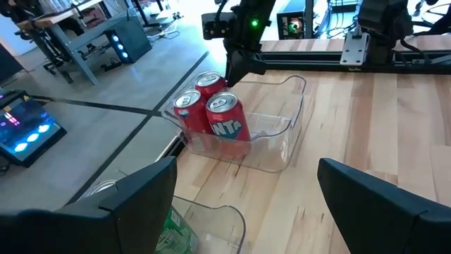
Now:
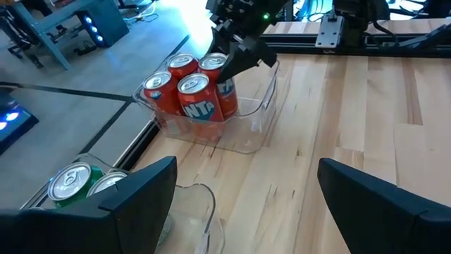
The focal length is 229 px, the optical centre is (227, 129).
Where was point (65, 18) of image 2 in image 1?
[95, 37]
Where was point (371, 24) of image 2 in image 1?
[398, 42]
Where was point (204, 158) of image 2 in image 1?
[229, 176]
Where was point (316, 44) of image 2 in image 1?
[341, 62]
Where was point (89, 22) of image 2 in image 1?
[116, 40]
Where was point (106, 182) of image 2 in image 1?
hidden
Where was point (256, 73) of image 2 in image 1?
[280, 90]
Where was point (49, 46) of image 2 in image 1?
[79, 63]
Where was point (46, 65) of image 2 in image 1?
[76, 81]
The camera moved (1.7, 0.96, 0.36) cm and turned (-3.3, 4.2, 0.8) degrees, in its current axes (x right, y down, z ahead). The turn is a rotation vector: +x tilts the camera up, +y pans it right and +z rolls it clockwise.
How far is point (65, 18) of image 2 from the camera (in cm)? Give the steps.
Same point in image 1: (95, 37)
Lens distortion: small
Without the rotation = (95, 37) rotated by (3.3, -4.2, -0.8) degrees = (66, 19)
Disparity in x = 66 - 65 = 1 px, too small to triangulate
Estimated depth: about 286.3 cm
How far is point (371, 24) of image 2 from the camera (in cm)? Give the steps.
Same point in image 1: (398, 42)
Lens distortion: small
Without the rotation = (398, 42) rotated by (3.3, -4.2, -0.8) degrees = (375, 29)
Disparity in y = 29 - 24 = 5 px, too small to triangulate
Estimated depth: about 61.8 cm
